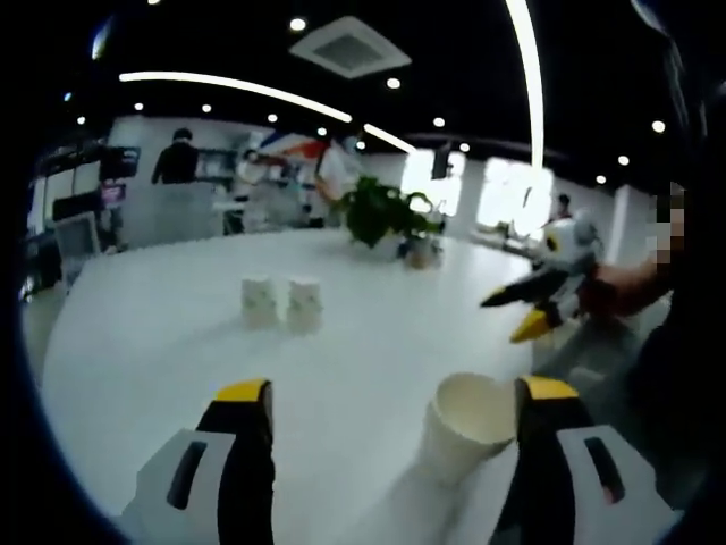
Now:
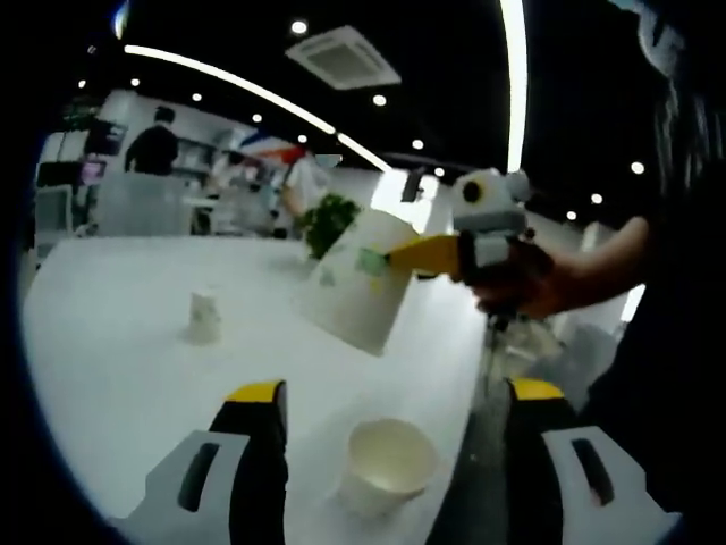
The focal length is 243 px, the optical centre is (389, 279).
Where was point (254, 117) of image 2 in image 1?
[270, 118]
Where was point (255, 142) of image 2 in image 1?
[275, 141]
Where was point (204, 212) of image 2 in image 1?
[235, 216]
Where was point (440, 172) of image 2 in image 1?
[465, 147]
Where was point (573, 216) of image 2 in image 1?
[602, 180]
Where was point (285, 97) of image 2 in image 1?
[297, 93]
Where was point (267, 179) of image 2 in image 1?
[293, 175]
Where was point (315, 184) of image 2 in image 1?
[347, 171]
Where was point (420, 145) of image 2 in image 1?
[441, 123]
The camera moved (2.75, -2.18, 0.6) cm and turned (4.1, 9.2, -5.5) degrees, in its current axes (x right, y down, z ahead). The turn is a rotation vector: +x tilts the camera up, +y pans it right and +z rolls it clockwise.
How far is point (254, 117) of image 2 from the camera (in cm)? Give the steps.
Match in image 1: (270, 118)
Lens distortion: too large to triangulate
Estimated depth ≈ 366.2 cm
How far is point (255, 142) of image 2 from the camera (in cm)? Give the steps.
Match in image 1: (275, 141)
Lens distortion: too large to triangulate
Estimated depth ≈ 398.9 cm
